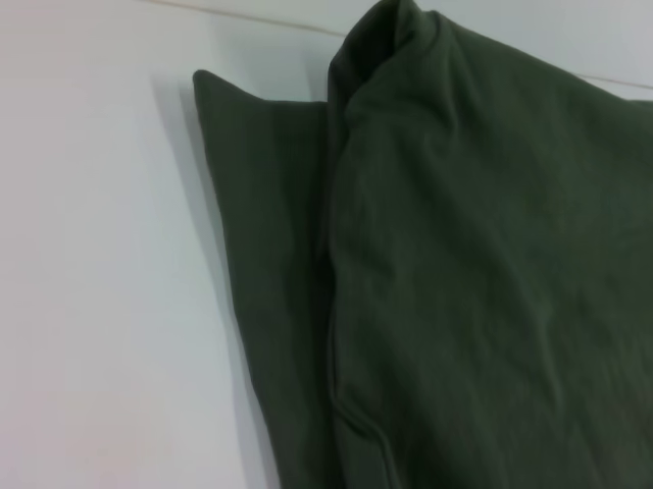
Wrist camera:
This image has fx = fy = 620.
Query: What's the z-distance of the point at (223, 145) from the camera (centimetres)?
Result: 26 centimetres or so.
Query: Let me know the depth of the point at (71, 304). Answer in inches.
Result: I'd estimate 8 inches.
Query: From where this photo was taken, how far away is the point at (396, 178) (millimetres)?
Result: Roughly 272 millimetres from the viewpoint.
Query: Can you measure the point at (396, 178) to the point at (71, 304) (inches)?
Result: My estimate is 6 inches.
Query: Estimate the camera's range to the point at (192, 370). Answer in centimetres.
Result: Roughly 20 centimetres.
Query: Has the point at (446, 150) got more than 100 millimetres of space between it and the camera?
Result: yes
